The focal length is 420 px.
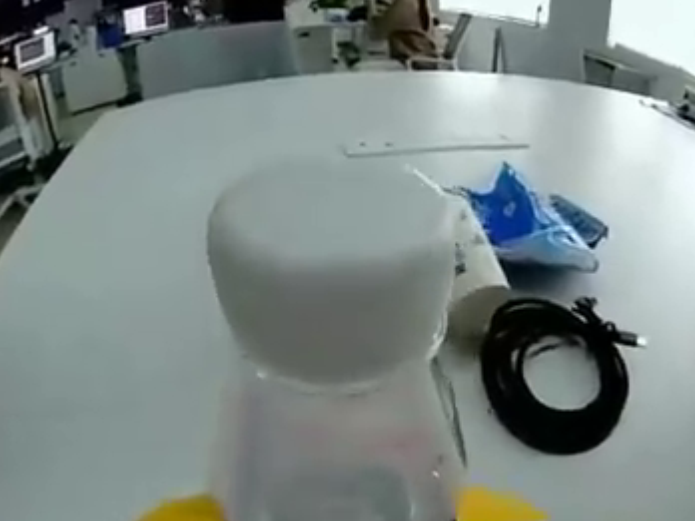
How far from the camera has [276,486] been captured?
0.235 ft

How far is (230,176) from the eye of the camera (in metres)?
0.485

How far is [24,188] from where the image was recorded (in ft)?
7.138

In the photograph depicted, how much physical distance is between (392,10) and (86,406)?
9.068 feet

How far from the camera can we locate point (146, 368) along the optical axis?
0.246 m

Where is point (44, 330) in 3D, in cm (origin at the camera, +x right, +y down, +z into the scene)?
(-24.3, 4.9, 27.2)

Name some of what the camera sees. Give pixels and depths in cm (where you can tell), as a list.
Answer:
- clear plastic jar (334,442)
- white table (188,232): 38.2 cm
- long white strip (434,146): 56.3 cm

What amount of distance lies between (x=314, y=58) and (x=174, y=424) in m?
3.222

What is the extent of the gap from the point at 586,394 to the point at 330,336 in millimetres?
237

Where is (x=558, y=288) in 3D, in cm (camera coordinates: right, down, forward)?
(17.0, 1.9, 31.1)

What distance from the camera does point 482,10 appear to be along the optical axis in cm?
343.5

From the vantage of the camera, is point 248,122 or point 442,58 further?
point 442,58

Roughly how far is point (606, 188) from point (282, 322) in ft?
1.861

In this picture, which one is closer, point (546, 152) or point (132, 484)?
point (132, 484)

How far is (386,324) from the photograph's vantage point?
0.061 meters

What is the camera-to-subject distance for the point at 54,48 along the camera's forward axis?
232.8cm

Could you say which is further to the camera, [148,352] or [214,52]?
[214,52]

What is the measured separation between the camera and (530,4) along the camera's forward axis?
9.474 ft
